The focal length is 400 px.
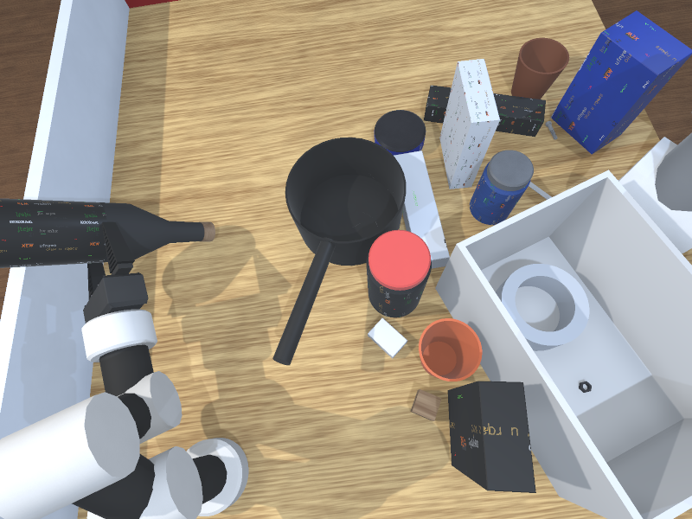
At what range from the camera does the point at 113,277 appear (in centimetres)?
44.9

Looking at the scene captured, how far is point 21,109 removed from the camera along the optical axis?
169.2 centimetres

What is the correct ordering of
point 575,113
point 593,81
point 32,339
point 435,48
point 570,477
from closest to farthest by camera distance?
point 570,477 → point 32,339 → point 593,81 → point 575,113 → point 435,48

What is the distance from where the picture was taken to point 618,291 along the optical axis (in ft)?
1.73

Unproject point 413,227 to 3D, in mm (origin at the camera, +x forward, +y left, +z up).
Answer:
(597, -100, 48)

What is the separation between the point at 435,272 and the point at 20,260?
519mm

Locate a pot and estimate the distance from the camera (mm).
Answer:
(339, 209), 655 mm

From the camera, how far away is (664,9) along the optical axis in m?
1.64

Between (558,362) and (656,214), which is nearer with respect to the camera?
(656,214)

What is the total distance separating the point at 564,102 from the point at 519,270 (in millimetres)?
309

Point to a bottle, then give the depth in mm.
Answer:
[83, 231], 466 mm

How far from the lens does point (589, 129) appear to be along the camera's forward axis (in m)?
0.64

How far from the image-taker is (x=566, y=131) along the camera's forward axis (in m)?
0.68

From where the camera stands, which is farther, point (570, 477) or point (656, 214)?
point (656, 214)

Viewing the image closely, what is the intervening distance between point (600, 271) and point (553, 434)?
0.24 metres

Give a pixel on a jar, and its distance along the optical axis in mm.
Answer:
(501, 187), 533 mm

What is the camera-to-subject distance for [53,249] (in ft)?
1.48

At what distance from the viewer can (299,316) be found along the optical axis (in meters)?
0.48

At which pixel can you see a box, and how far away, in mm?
(618, 80), 554 mm

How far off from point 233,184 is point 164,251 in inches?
6.18

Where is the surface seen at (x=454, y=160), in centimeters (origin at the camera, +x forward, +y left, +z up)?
(60.8, -16.3, 14.9)
